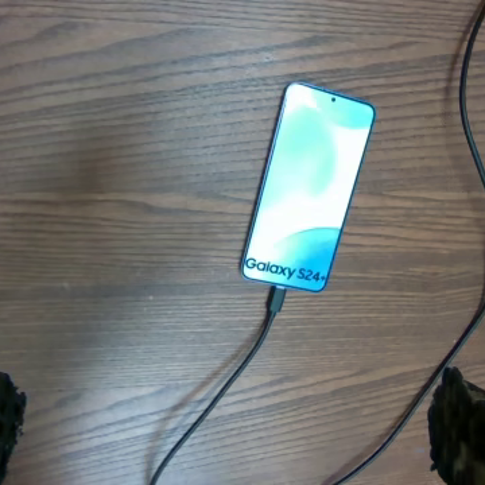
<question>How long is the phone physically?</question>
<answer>15.8 cm</answer>
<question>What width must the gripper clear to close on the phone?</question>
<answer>7.3 cm</answer>
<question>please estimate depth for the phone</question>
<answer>34.0 cm</answer>
